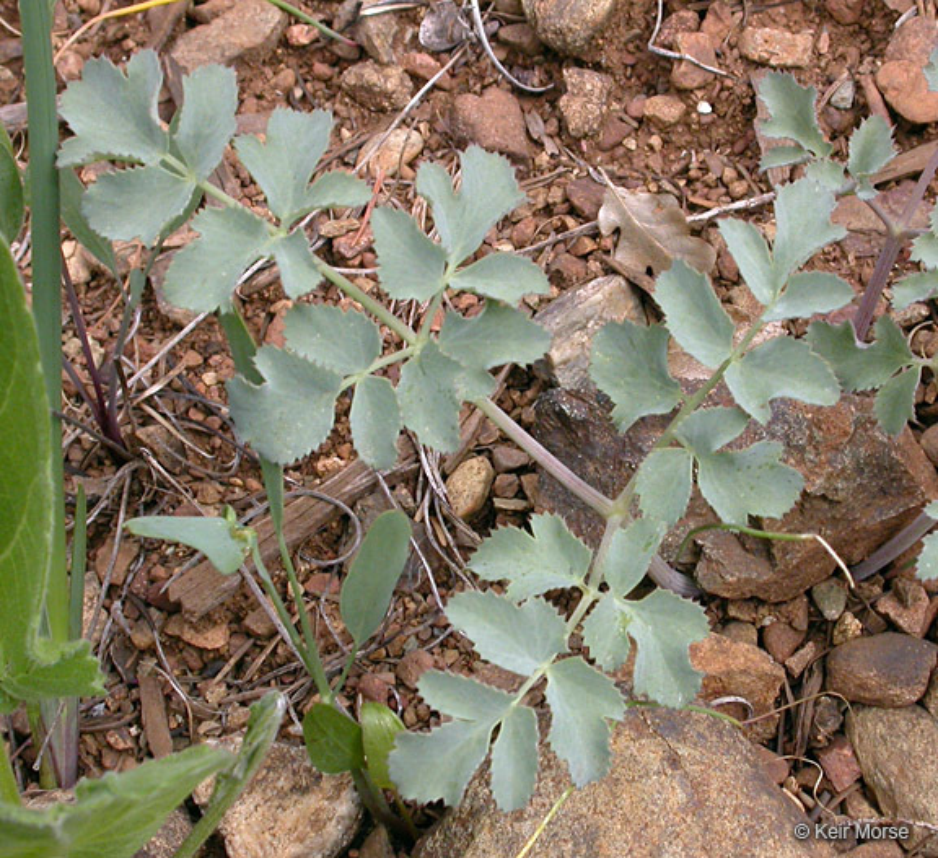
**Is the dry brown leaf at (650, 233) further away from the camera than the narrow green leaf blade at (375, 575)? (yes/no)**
yes

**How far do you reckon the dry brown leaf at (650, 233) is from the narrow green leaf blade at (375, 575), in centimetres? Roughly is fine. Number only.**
11

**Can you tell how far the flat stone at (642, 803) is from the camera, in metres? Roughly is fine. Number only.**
0.28

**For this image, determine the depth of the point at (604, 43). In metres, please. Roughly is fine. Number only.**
0.37

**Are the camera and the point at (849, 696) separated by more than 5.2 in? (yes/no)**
yes

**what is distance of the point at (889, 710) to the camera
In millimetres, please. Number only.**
311

